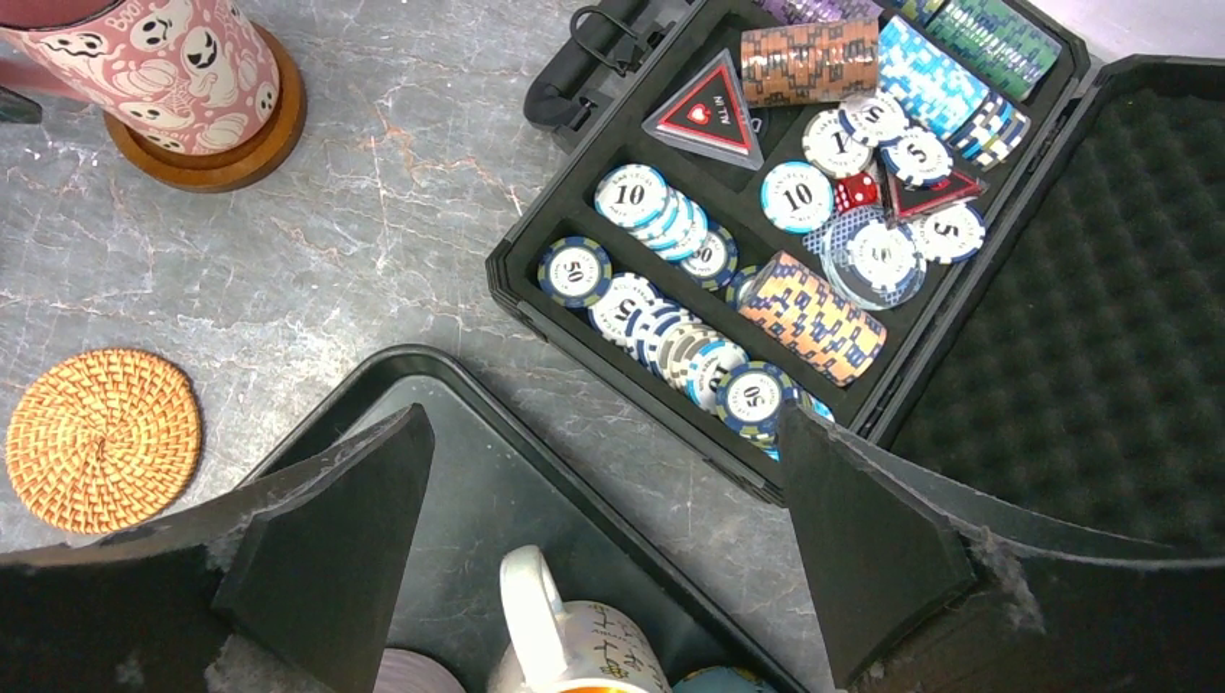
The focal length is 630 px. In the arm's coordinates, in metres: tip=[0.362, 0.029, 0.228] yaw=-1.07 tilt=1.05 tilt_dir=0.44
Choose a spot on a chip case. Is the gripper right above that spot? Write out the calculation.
Chip case: at (1098, 290)
Where the gripper would land: (568, 437)
Gap right in the picture ≈ 0.273 m
Gap up in the picture ≈ 0.074 m
Picture right, in the arm's axes = (cos(yaw), sin(yaw)) = (cos(-1.07), sin(-1.07)) = (0.480, -0.877)
Picture up, in the arm's axes = (-sin(yaw), cos(yaw)) = (0.877, 0.480)
Move = gap right × picture right + gap up × picture up = 0.273 × (0.480, -0.877) + 0.074 × (0.877, 0.480) = (0.196, -0.204) m
Goal = tip + move = (0.362, 0.029) + (0.196, -0.204) = (0.558, -0.175) m
Distance to move = √(0.196² + (-0.204)²) = 0.283 m
Lined up (within 0.02 m)? 0.283 ≥ 0.02, so no
